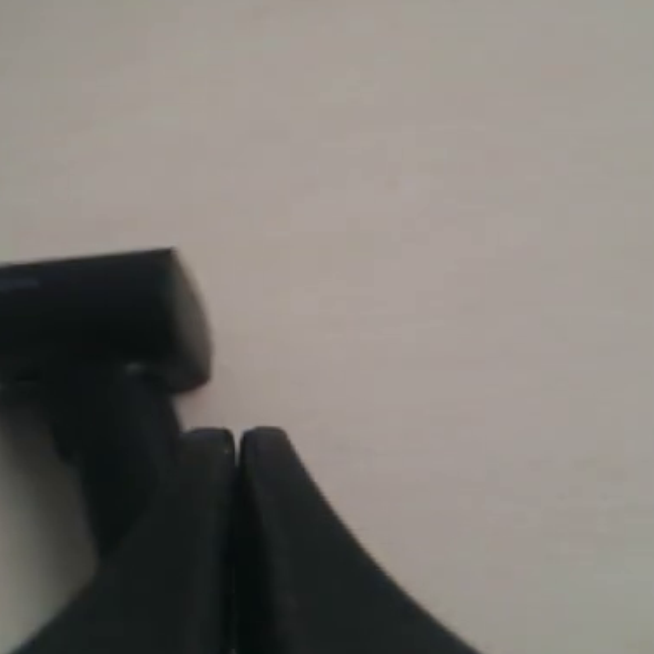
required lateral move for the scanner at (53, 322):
left
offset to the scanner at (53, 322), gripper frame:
left: 2.3 inches, then down: 1.8 inches, then forward: 6.2 inches
